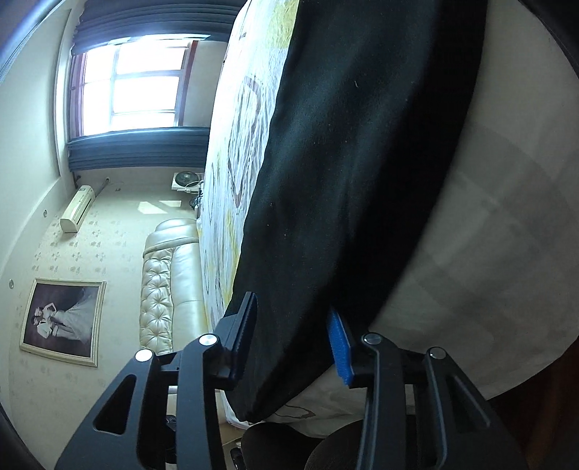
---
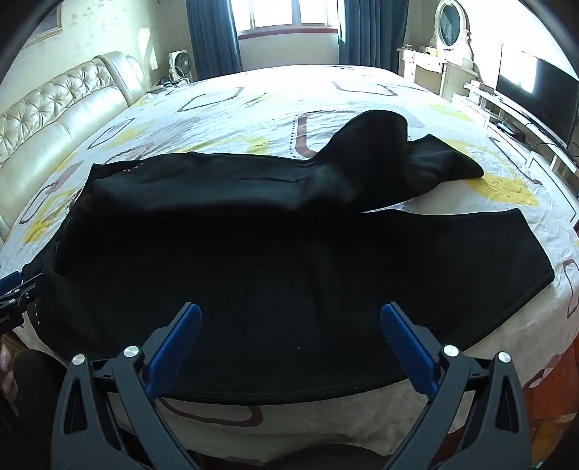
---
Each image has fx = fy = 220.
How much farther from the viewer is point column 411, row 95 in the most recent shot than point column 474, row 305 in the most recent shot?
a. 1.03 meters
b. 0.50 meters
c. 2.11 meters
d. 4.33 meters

b

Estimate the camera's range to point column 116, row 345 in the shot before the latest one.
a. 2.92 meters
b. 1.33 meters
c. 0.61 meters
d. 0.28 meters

b

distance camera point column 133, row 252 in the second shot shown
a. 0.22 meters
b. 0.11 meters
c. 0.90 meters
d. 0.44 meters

a

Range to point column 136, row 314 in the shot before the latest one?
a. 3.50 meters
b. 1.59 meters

b

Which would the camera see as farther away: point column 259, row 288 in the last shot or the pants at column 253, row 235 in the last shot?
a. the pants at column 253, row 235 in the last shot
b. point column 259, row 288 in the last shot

a

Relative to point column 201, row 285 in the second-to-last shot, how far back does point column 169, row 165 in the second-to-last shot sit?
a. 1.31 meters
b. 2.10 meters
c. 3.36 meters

a

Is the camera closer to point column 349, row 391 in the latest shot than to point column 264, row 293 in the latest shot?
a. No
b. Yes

b

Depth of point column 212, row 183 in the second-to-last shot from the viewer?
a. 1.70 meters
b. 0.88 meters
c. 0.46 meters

b

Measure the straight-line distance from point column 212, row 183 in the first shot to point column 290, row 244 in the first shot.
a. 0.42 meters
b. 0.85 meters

b

